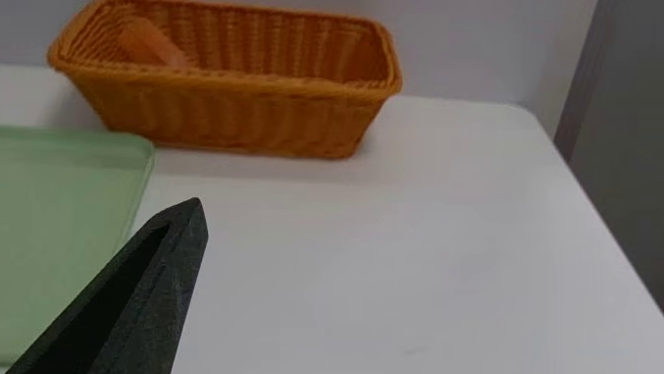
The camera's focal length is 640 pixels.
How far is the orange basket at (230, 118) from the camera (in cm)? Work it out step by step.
Real span ≈ 27.1 cm
Opposite edges: (47, 57), (392, 97)
Apparent span = sqrt((392 - 47)^2 + (97 - 57)^2) = 347 px
Distance = focal length * real span / apparent span = 640 * 27.1 / 347 = 50.0 cm
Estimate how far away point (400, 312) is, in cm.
43.9
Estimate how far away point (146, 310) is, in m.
0.09
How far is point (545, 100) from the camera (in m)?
0.78
